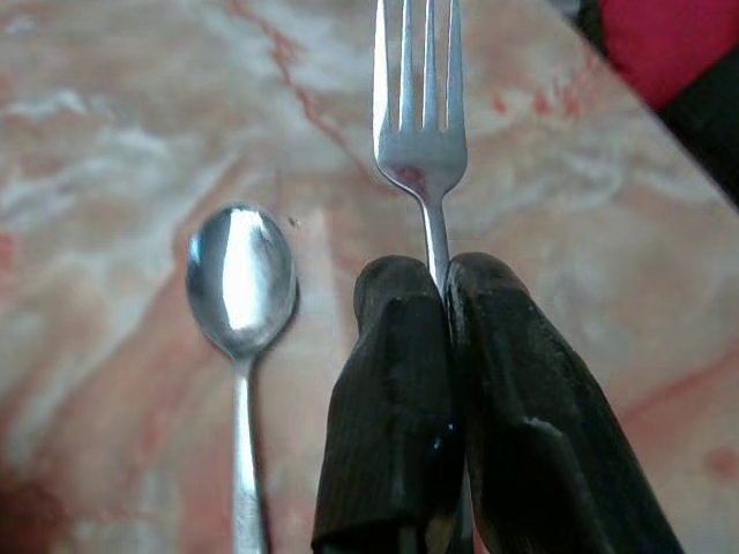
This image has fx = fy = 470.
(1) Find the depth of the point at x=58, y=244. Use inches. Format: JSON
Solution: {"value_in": 8.1}
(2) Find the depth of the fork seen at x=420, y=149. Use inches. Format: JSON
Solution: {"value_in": 5.3}
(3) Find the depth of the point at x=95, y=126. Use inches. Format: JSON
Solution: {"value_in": 9.9}
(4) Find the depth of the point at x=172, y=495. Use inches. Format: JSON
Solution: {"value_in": 5.9}
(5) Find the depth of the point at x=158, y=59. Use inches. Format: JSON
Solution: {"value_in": 11.3}
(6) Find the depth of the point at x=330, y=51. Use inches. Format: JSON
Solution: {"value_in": 11.6}
